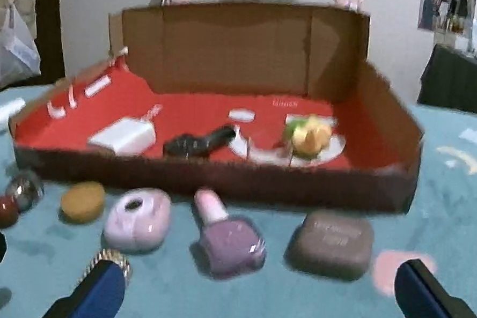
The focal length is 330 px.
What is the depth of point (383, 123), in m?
0.303
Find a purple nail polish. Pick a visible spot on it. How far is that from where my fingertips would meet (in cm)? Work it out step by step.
Where the fingertips would meet: at (261, 258), depth ~ 12.9 cm
Purple nail polish: at (235, 250), depth ~ 18.8 cm
Forward = object depth - fingertip depth = 18.8 - 12.9 = 5.9 cm
Right of the fingertips ~ -1.5 cm
Down from the fingertips ~ 1.1 cm
Distance = sqrt(forward**2 + right**2 + down**2) = sqrt(5.9**2 + (-1.5)**2 + 1.1**2) = 6.2 cm
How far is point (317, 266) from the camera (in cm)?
18.9
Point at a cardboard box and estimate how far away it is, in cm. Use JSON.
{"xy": [309, 51], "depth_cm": 43.2}
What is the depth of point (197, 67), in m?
0.460
